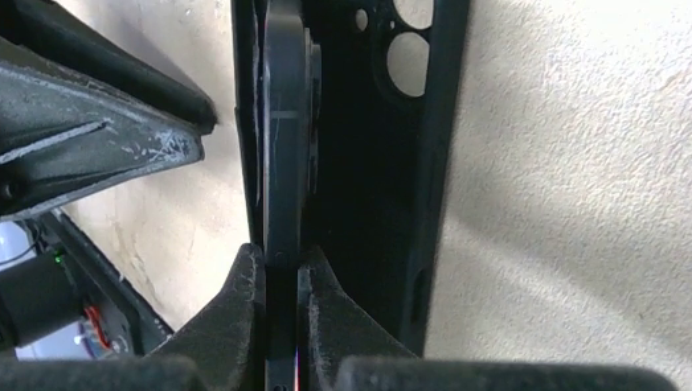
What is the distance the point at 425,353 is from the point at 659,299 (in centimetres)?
7.9

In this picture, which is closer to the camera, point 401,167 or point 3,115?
point 401,167

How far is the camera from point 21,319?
1.327 ft

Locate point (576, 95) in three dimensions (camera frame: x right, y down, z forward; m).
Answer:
(0.047, -0.021, 0.124)

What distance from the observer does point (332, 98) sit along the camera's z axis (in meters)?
0.17

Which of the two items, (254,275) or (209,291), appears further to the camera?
(209,291)

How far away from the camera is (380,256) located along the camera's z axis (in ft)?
0.58

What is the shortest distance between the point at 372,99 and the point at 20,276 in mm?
372

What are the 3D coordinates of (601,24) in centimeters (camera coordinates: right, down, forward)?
(4.9, -3.3, 11.5)

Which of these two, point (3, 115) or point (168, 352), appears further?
point (3, 115)

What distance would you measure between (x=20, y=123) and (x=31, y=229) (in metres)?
0.34

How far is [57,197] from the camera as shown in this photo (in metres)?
0.20

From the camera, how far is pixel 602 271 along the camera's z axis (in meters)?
0.13

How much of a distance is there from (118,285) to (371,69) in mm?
320

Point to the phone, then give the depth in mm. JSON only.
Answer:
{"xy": [285, 134], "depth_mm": 107}

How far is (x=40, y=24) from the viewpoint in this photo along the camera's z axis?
0.656 ft

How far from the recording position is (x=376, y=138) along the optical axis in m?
0.16

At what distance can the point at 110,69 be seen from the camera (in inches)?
8.17
